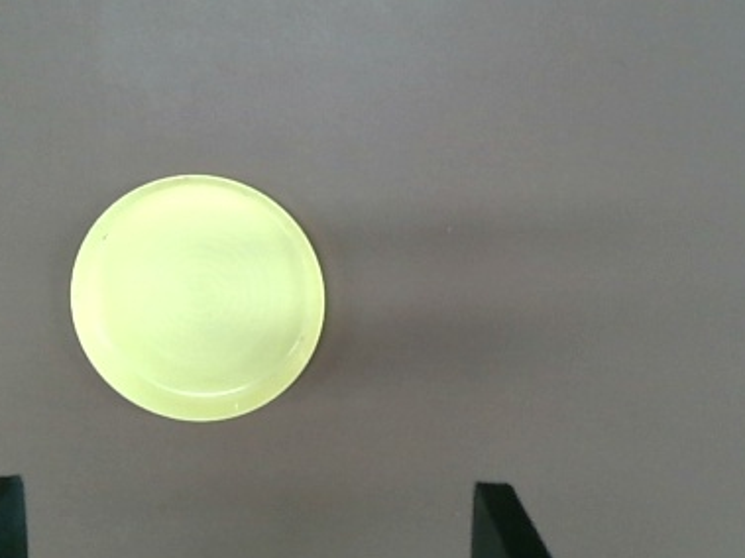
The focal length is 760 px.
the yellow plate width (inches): 7
